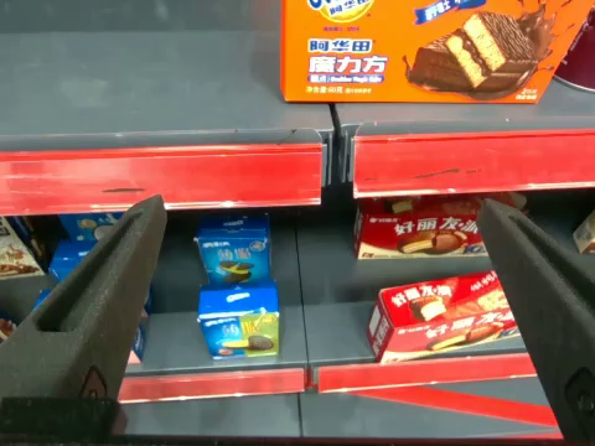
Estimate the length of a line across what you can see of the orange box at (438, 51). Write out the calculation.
Physical size ~ 18.3 cm
Endpoints: (282, 51), (565, 51)
Size in pixels = 565 - 282 = 283 px
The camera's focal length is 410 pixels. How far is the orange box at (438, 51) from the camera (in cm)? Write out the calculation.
Depth = focal length * physical size / size in pixels = 410 * 18.3 / 283 = 26.5 cm
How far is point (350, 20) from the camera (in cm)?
24.2
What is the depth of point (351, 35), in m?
0.248
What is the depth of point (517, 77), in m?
0.272
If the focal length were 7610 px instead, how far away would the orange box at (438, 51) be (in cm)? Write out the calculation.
Depth = focal length * physical size / size in pixels = 7610 * 18.3 / 283 = 492.1 cm
